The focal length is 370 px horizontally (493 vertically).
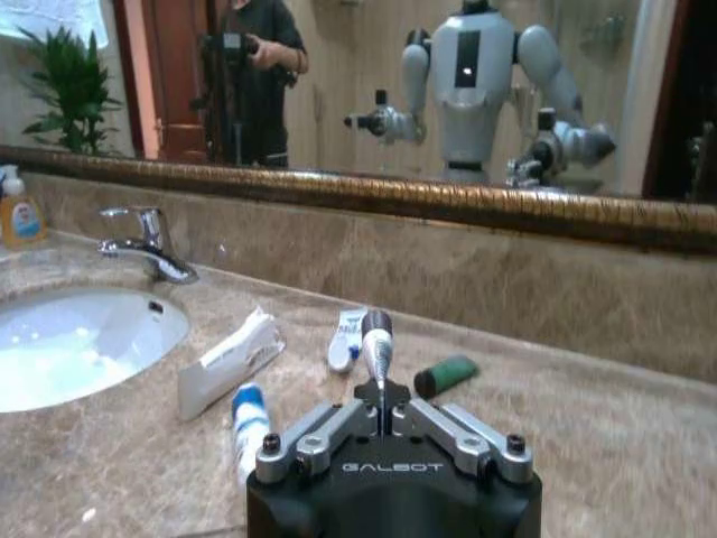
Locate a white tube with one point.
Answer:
[345,337]

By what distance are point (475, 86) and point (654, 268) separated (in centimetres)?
90.5

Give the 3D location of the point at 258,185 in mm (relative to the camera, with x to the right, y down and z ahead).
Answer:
(-206, -137, 718)

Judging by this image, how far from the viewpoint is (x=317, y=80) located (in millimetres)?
2682

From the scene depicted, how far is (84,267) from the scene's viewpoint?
841mm

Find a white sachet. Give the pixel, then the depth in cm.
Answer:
(231, 359), 46.5 cm

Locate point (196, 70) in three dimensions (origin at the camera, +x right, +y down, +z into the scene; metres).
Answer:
(-1.049, -0.985, 2.284)

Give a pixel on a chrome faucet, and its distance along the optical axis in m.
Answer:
(147, 240), 0.741 m

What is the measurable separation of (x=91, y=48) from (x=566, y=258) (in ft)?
4.967

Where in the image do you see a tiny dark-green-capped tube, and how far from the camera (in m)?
(445, 376), 0.469 m

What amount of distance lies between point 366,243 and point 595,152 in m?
0.799

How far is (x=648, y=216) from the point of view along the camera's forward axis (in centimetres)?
45.8

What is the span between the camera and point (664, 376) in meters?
0.485

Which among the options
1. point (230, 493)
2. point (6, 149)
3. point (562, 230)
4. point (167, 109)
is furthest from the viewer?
point (167, 109)

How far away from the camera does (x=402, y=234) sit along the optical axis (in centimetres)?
61.5

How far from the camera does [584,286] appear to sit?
51.1 centimetres

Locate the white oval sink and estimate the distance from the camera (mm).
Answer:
[67,342], 717 mm

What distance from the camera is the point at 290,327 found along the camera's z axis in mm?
610

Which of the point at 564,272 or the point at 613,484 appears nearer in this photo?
the point at 613,484

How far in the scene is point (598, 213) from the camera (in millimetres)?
481

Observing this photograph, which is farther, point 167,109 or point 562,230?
point 167,109

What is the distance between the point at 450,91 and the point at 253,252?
86.2 cm

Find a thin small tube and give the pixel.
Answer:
(374, 337)
